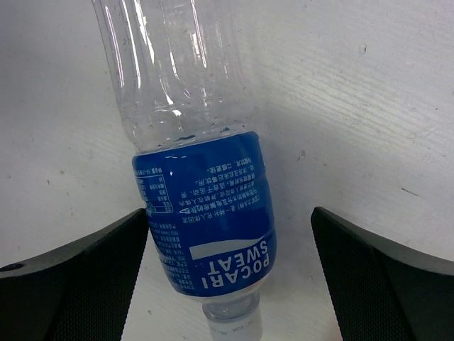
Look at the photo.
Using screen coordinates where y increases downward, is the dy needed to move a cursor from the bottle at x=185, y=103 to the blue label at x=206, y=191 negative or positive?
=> Positive.
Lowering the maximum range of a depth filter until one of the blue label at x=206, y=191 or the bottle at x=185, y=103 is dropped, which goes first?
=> The bottle.
